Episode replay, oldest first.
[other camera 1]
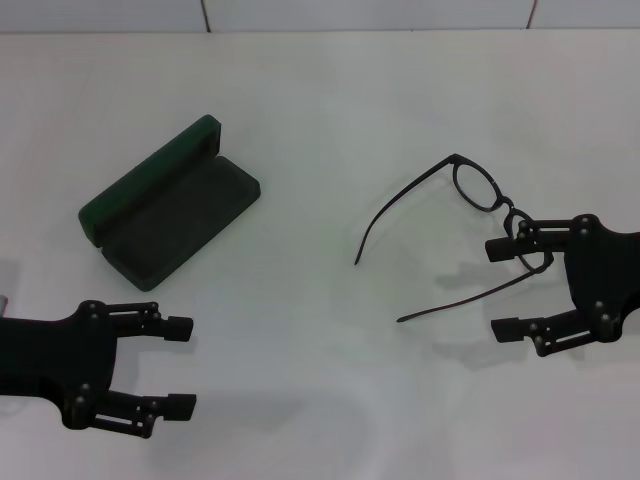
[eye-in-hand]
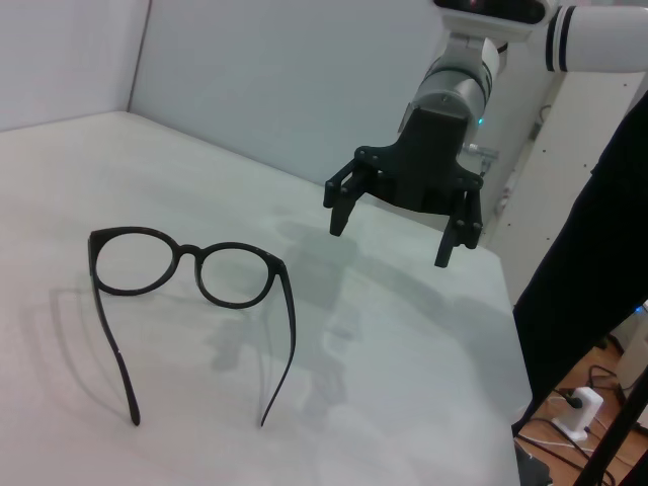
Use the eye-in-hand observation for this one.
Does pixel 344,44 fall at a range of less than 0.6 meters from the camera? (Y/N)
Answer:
N
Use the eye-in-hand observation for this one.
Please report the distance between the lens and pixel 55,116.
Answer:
0.763 meters
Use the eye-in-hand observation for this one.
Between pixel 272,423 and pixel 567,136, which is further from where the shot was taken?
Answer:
pixel 567,136
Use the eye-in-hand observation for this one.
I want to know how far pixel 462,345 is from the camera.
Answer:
0.567 meters
